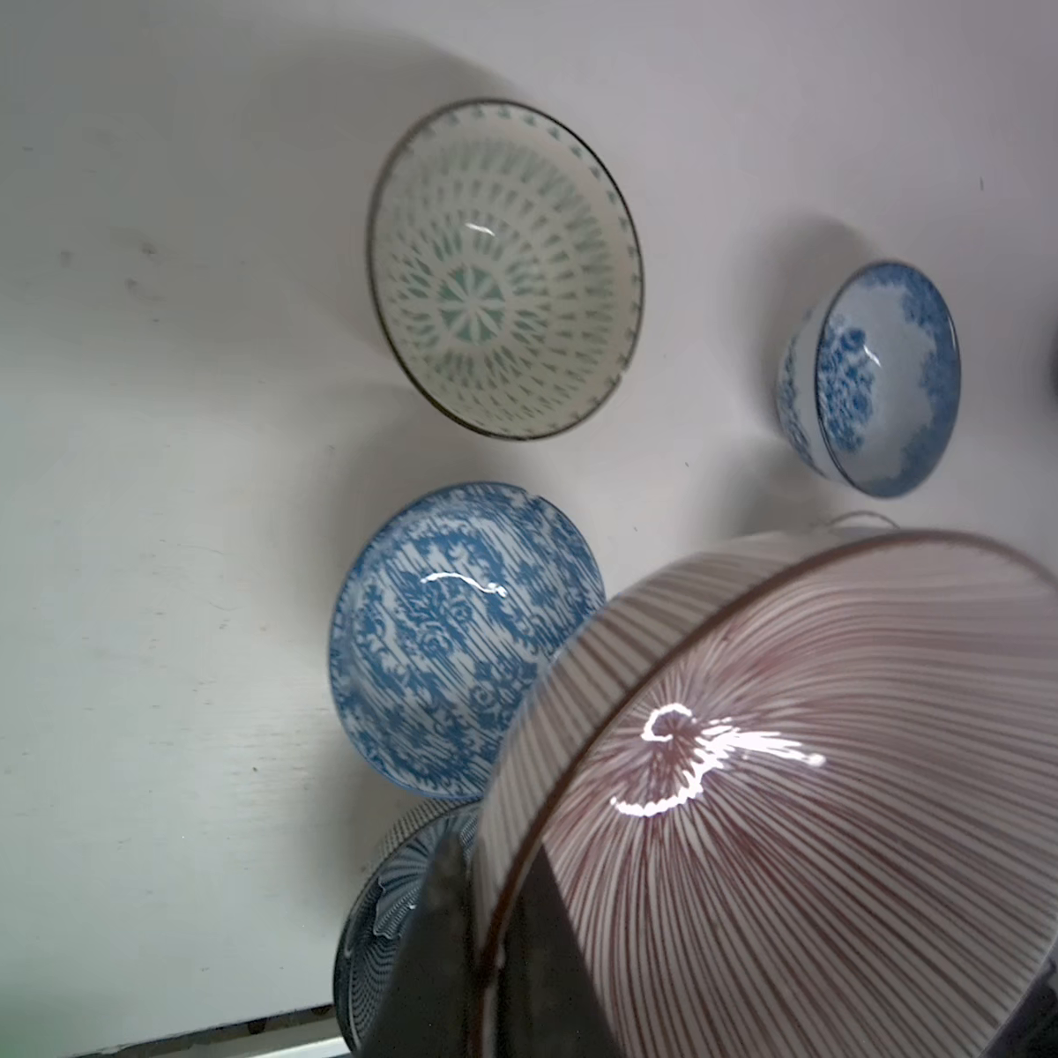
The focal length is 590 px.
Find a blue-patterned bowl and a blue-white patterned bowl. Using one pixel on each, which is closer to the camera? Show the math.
Blue-patterned bowl: pixel (473, 585), depth: about 28.2 cm
Blue-white patterned bowl: pixel (872, 376), depth: about 36.6 cm
Comparison: 28.2 < 36.6
Closer to the camera: blue-patterned bowl
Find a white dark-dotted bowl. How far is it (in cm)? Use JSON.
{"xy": [502, 229], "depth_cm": 26.9}
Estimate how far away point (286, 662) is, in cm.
25.9
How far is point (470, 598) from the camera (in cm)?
28.2
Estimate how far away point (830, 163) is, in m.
0.366
